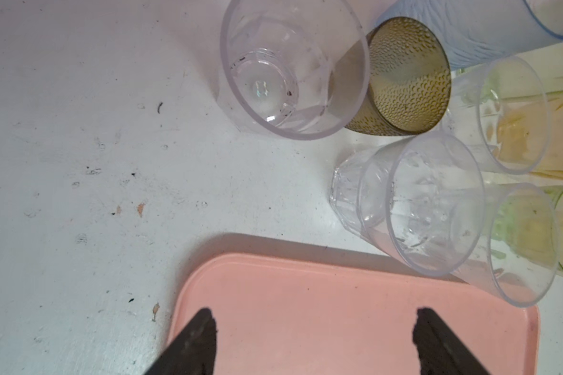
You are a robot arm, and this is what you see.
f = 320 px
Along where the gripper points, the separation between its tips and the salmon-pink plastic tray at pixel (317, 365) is 3.7 in.
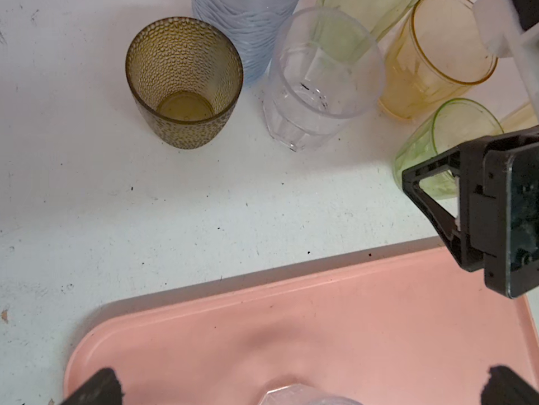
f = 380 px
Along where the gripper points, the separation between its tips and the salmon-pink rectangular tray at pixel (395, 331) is 6.6 in.
